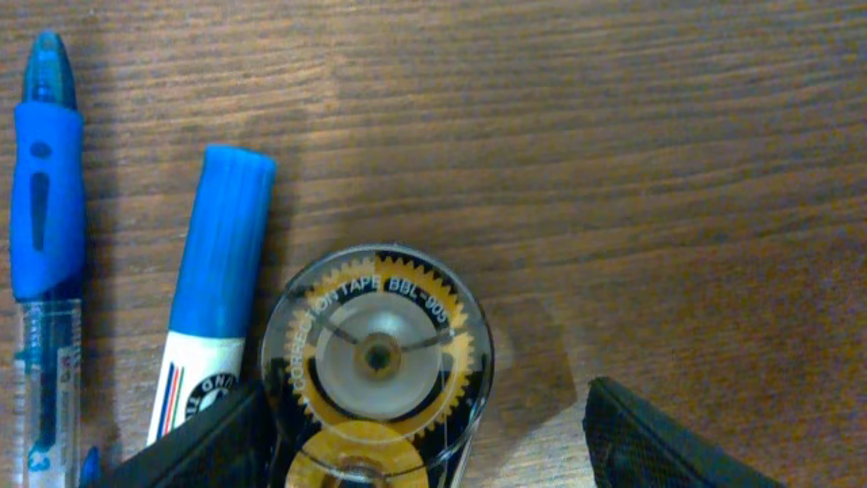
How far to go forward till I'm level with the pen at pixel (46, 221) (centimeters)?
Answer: 1.0 cm
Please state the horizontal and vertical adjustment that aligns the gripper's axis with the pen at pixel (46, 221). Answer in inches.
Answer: 3.1 in to the left / 1.5 in up
